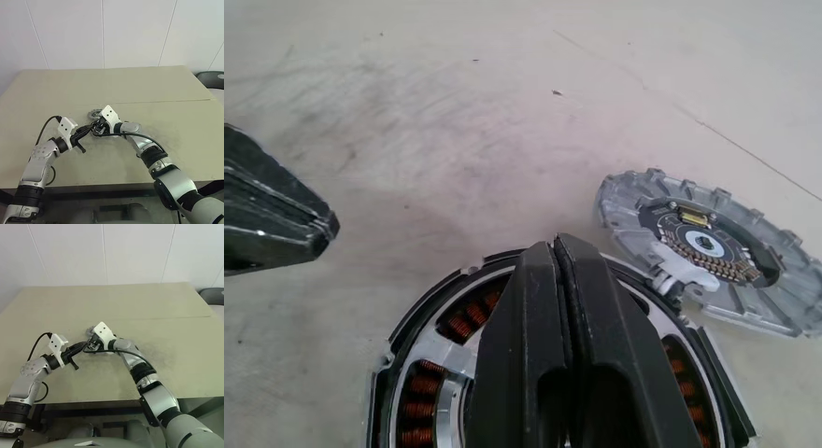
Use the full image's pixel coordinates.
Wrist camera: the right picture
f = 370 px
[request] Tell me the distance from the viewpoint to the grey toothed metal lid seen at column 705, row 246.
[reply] 5.3 in
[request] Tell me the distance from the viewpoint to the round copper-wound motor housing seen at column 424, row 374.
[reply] 3.8 in
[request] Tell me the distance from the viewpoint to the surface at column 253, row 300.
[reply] 4.6 in
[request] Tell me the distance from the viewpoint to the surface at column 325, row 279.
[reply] 4.9 in
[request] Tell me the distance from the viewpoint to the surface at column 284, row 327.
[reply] 4.5 in
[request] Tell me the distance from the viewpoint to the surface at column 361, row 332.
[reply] 4.5 in
